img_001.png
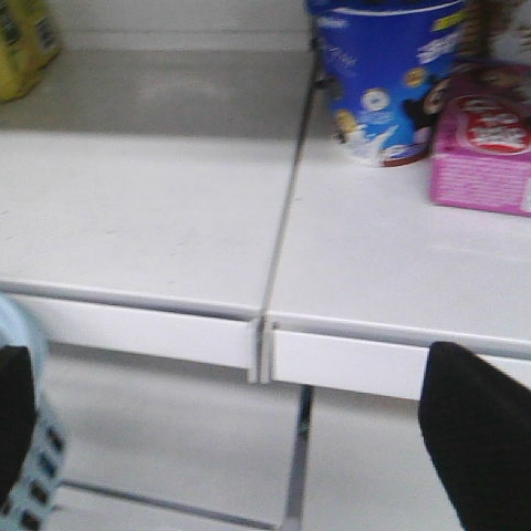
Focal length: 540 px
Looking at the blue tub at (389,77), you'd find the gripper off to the left in this shot.
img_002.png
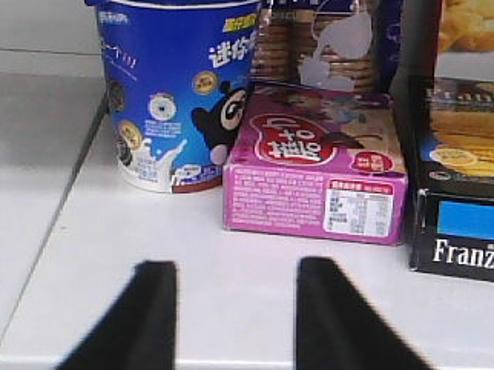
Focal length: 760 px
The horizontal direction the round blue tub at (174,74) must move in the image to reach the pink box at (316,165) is right.
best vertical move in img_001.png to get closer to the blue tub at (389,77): up
